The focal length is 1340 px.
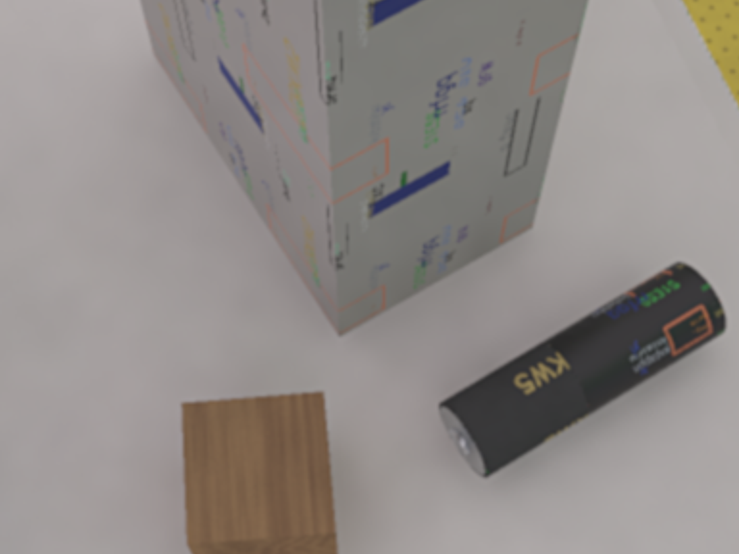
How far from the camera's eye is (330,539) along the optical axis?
11.75 inches

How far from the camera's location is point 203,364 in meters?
0.345

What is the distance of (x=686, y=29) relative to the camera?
1.300ft

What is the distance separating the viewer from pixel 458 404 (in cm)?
32.0

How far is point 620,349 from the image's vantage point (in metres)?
0.325

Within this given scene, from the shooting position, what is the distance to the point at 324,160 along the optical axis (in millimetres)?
267

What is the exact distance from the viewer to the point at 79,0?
0.393 metres

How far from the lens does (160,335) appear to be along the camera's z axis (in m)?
0.348
